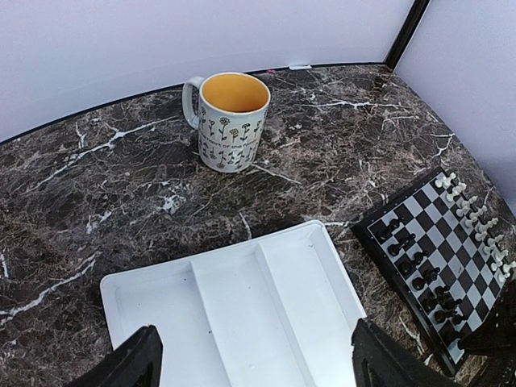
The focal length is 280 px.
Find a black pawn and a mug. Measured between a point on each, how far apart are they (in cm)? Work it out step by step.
Black pawn: at (418, 284), depth ~ 32.4 cm
Mug: at (234, 98), depth ~ 37.1 cm
Offset across the image ~ 36.4 cm
Depth offset = 37.1 - 32.4 = 4.7 cm
Straight-line distance = sqrt(offset across the image**2 + depth offset**2) = sqrt(36.4**2 + 4.7**2) = 36.7 cm
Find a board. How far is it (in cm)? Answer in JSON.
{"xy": [429, 217], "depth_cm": 39.7}
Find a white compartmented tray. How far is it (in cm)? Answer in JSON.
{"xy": [260, 312], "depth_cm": 30.1}
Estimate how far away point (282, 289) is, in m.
0.319
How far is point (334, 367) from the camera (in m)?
0.274
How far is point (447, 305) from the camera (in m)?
0.313
